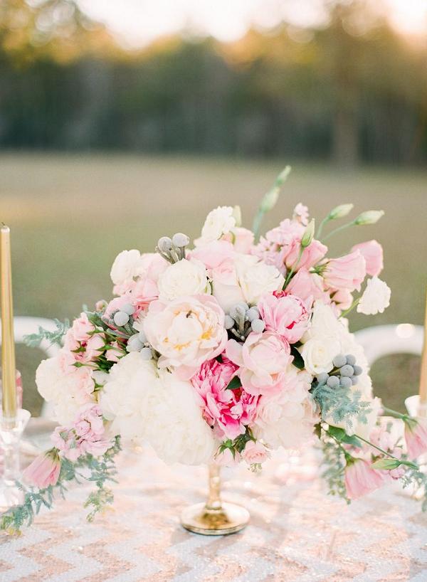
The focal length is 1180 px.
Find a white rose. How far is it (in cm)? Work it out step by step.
Location: (183, 280)
Edge pixels: (159, 289), (206, 271)
Apparent size = √((206 − 159)² + (289 − 271)²) = 50 px
Actual size ≈ 5.9 cm
Depth = focal length × actual size ÷ apparent size = 1180 × 5.9 ÷ 50 = 139.2 cm
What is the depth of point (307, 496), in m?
1.670
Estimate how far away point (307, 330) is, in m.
1.401
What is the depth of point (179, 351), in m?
1.357
